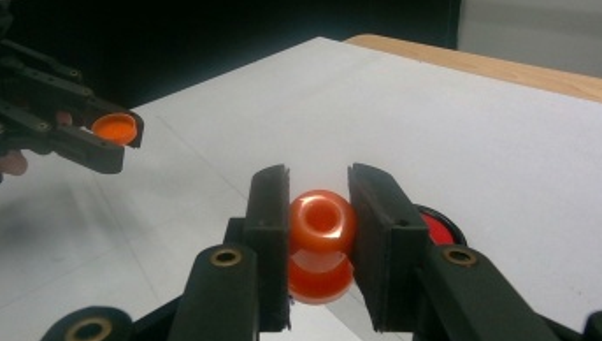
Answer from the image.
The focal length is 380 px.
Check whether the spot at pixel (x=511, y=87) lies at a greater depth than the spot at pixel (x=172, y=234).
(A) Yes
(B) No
A
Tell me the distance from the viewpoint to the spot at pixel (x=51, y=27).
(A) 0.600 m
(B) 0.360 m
A
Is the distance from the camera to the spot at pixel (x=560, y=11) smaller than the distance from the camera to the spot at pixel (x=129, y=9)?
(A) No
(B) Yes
A
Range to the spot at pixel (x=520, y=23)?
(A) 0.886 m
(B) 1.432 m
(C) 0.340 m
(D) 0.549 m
B
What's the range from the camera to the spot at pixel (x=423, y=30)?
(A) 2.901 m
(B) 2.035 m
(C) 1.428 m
C
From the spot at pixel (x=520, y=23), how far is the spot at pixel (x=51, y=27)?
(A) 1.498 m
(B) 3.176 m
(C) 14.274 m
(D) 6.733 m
A
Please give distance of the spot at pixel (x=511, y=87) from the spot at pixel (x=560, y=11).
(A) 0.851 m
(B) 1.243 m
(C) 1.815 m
B
